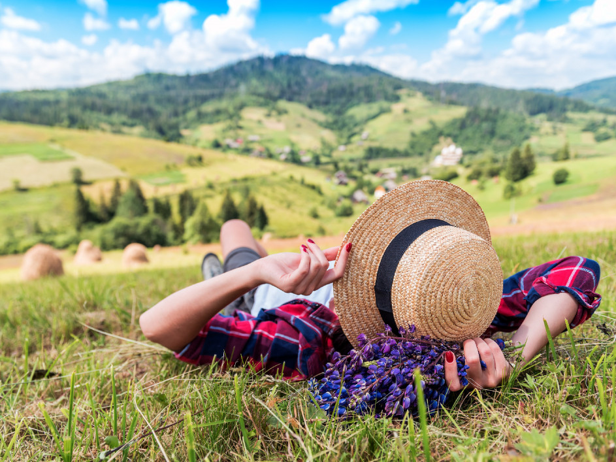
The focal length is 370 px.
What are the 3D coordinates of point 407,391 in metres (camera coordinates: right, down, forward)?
(0.35, 0.57, 1.33)

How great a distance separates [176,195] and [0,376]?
1676 inches

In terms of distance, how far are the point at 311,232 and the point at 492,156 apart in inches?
821

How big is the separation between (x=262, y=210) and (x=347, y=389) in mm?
39857

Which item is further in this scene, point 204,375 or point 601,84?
point 601,84

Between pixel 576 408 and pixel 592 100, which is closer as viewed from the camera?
pixel 576 408

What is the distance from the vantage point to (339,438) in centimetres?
132

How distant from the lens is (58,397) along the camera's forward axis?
2.08 metres

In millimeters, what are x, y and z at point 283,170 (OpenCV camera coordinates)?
(-2949, -7317, 45253)

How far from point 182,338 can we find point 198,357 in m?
0.16

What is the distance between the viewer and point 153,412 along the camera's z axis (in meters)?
1.68

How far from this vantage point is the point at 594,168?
26953 millimetres

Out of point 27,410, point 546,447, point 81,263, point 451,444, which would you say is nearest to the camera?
point 546,447

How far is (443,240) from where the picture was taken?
147 cm

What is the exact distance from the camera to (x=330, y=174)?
141 feet

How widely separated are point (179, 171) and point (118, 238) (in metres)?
10.7

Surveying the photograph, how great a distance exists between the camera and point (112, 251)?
112 feet

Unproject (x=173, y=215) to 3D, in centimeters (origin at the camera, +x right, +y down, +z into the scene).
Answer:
(-1501, -168, 4135)

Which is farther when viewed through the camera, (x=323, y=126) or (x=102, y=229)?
(x=323, y=126)

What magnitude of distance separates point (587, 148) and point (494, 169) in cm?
973

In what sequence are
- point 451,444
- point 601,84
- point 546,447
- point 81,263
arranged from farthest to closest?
point 601,84 → point 81,263 → point 451,444 → point 546,447

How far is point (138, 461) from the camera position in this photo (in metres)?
1.38

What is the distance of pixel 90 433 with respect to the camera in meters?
1.49
